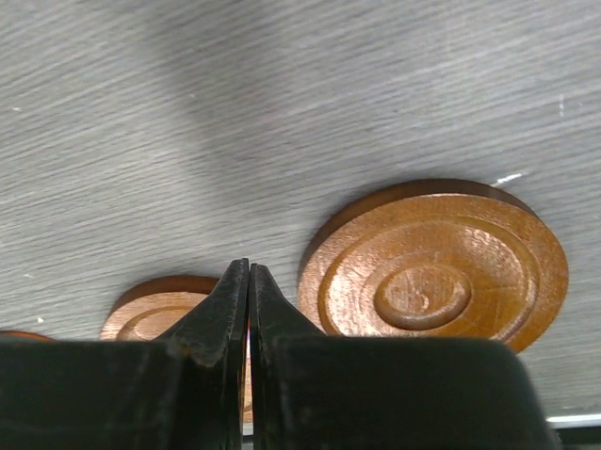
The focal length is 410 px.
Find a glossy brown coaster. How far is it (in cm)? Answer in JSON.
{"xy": [434, 261], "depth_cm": 16.5}
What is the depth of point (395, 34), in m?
0.128
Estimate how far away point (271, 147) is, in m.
0.154
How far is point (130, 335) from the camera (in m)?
0.210
